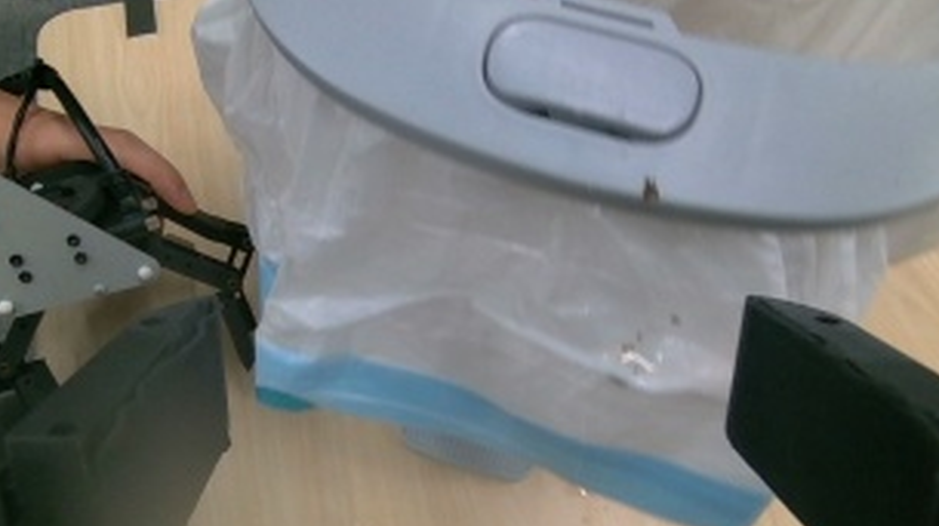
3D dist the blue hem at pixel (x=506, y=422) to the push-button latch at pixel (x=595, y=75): 9.4 cm
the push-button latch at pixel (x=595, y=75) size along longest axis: 3.9 cm
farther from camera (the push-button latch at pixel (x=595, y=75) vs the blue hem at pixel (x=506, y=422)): the blue hem
